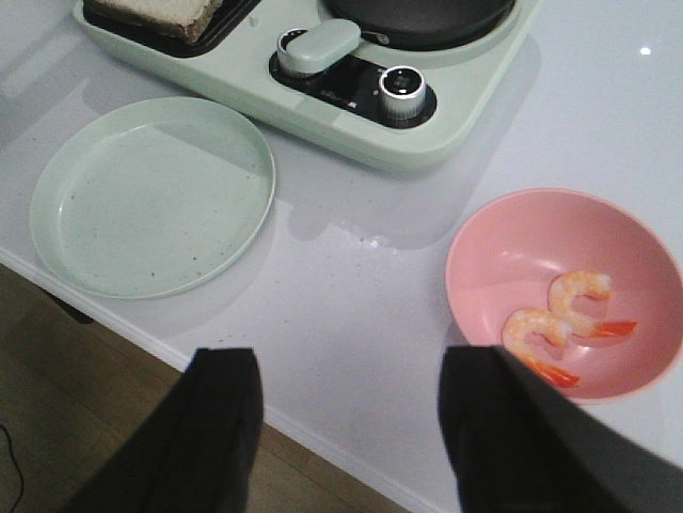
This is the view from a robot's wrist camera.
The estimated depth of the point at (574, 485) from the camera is 7 centimeters.
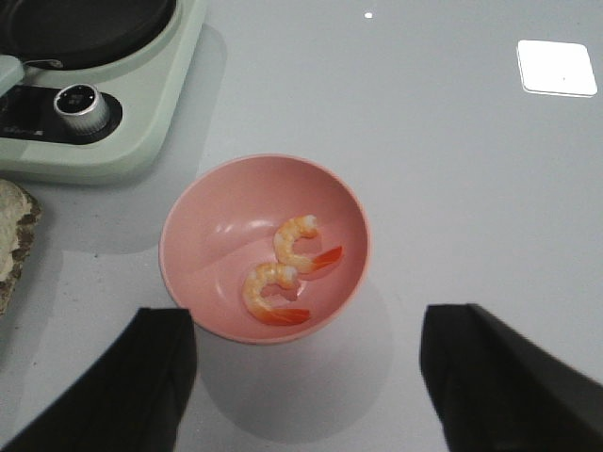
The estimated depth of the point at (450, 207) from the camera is 38 centimeters.
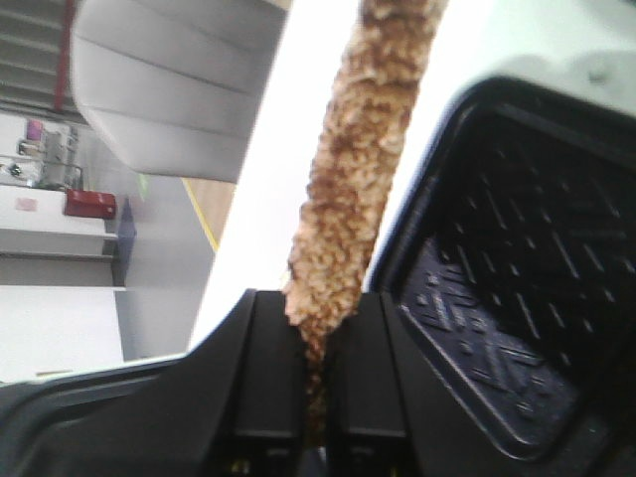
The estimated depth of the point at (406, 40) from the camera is 9 centimeters.
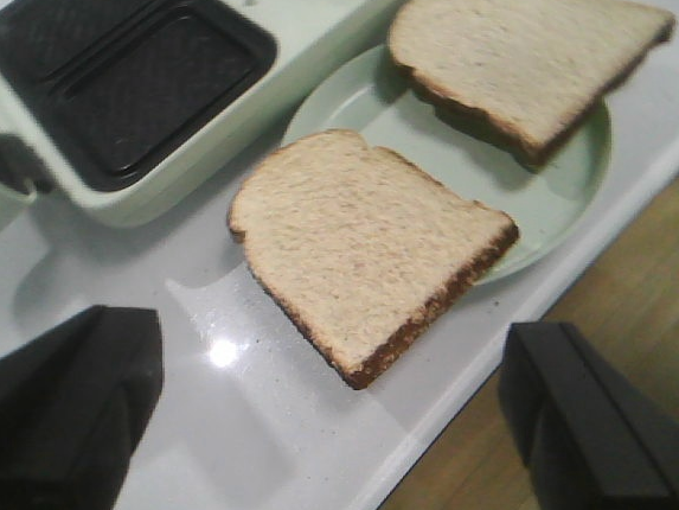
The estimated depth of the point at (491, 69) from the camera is 32 centimeters.
